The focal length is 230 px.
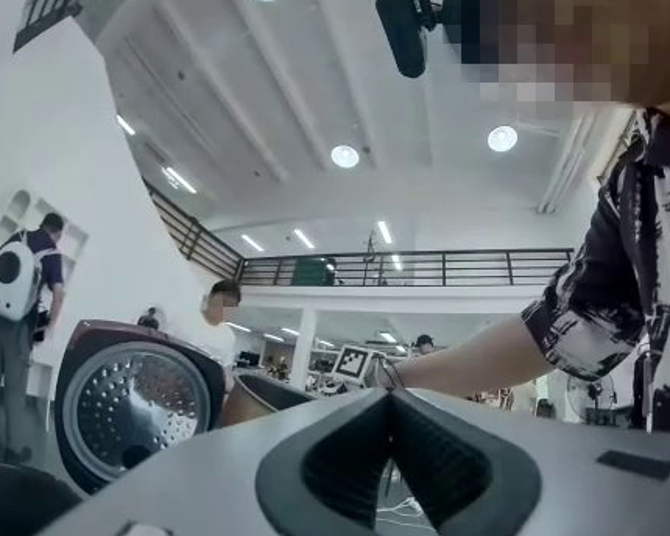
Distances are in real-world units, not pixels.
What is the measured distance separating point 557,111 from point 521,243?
9.413 ft

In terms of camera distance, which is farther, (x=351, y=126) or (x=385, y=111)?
(x=351, y=126)

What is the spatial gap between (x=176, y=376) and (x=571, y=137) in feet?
18.844

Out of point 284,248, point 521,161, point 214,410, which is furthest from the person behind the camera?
point 284,248

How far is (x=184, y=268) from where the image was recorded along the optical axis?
342.8cm

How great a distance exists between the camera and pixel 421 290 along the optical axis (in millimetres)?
4014

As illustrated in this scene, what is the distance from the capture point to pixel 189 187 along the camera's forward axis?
23.576ft

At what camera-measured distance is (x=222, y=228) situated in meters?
7.823

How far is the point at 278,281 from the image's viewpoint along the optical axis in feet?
19.433

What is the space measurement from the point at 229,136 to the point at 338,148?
348.5cm

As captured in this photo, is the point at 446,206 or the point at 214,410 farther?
the point at 446,206

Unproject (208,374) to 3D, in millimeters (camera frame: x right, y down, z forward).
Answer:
(-225, 180, 378)

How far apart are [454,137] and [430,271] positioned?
306.6 cm

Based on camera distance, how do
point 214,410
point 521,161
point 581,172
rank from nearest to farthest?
point 214,410 < point 581,172 < point 521,161

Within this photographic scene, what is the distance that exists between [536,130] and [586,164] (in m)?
1.270

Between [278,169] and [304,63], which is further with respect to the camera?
[278,169]

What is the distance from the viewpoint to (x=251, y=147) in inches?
237.38

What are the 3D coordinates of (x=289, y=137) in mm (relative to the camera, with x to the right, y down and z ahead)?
(-1272, -3331, 5747)

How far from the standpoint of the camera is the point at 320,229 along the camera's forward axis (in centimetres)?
777.8

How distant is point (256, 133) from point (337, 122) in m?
2.116

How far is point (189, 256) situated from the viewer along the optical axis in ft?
16.633

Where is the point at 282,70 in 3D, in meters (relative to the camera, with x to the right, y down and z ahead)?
(-1.260, -4.088, 4.187)

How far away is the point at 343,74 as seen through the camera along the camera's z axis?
160.30 inches
